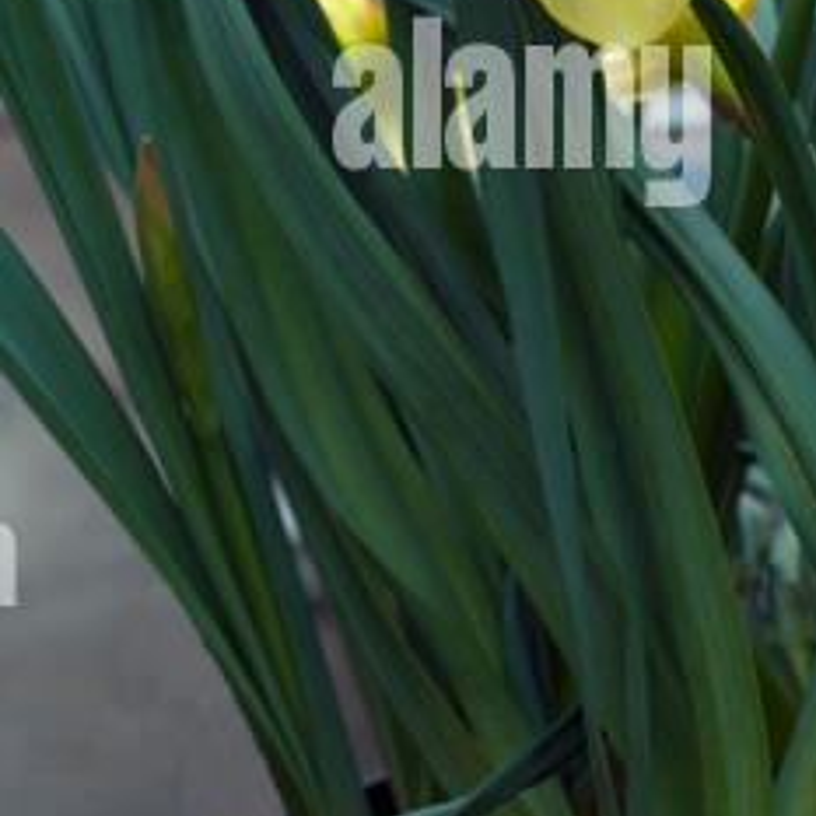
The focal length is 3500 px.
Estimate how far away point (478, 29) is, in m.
0.53
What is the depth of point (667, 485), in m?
0.56
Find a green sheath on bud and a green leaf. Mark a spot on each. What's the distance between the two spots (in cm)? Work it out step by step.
Green sheath on bud: at (169, 288), depth ≈ 60.5 cm
Green leaf: at (544, 362), depth ≈ 53.8 cm
Offset in the image plane ≈ 6.5 cm
Depth offset = 60.5 − 53.8 = 6.7 cm
Straight-line distance = √(offset in the image plane² + depth offset²) = √(6.5² + 6.7²) = 9.3 cm
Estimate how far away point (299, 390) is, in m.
0.60
